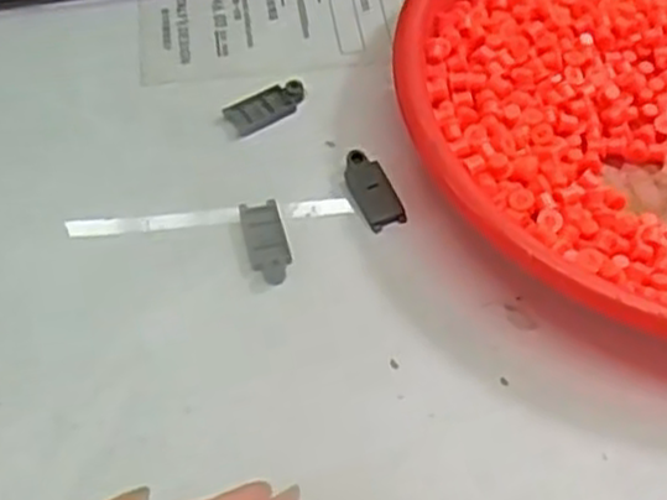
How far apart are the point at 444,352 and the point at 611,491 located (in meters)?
0.073

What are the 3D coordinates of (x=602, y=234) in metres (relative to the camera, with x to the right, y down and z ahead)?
(0.099, -0.006, 0.337)

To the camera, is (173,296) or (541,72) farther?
(541,72)

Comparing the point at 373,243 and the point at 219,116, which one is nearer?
the point at 373,243

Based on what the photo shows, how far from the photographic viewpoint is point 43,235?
1.173ft

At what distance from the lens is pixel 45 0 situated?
0.434m

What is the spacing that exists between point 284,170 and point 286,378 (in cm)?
9.2

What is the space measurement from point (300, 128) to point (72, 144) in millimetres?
94

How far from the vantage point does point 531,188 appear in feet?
1.132

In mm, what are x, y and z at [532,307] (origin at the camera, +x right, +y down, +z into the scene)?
(74, 21, 341)

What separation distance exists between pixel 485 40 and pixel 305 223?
0.371ft

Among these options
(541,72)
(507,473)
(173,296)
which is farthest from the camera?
(541,72)

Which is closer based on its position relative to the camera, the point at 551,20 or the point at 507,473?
the point at 507,473

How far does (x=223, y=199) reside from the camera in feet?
1.198

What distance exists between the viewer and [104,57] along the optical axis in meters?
0.415

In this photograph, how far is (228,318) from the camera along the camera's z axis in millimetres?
338

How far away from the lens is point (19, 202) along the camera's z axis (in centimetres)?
36.7

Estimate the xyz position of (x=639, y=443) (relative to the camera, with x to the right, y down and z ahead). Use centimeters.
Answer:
(10.4, 6.6, 31.0)

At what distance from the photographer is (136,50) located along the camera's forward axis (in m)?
0.418

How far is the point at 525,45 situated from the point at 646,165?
7.1 centimetres

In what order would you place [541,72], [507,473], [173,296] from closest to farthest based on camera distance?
[507,473]
[173,296]
[541,72]

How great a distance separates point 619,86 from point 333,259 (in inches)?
5.82

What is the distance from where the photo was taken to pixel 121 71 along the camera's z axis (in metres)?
0.411
